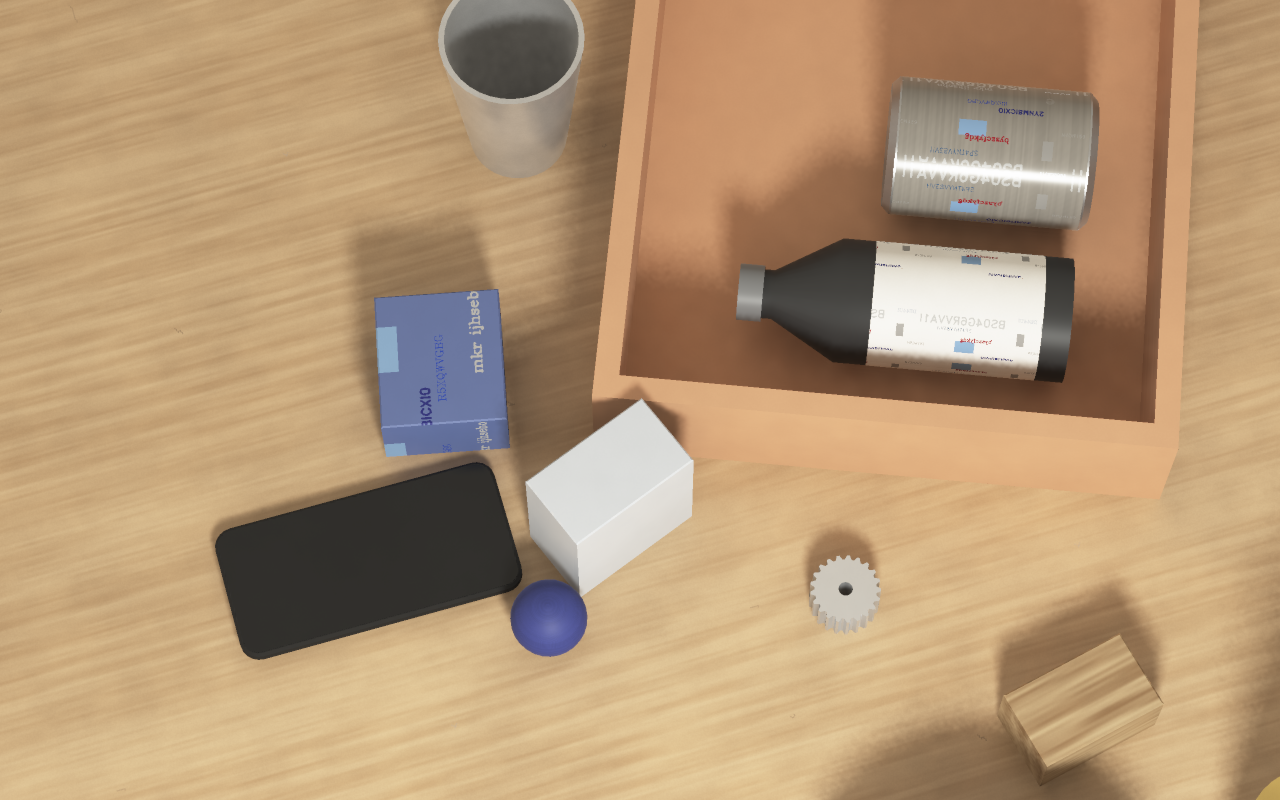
Checking: how far is the bottle at 922,307 from my camera right now? Roughly is fine.

Approximately 1.9 metres

What depth does the camera see the can at 990,153 at? Roughly is fine.

Approximately 1.9 metres

The can at 990,153 from the phone at 368,560, distance? Roughly is fine.

Approximately 0.4 metres

Quick one: depth of the phone at 368,560? Roughly is fine.

Approximately 1.9 metres

What distance is point 1001,82 from the camera at? Roughly is fine.

Approximately 2.0 metres

Give me the range from the camera to the block at 1079,709. Roughly is fine.

Approximately 1.9 metres

Point 888,322 — depth? Roughly is fine.

Approximately 1.9 metres

Depth to point 86,334, please. Roughly is fine.

Approximately 2.0 metres

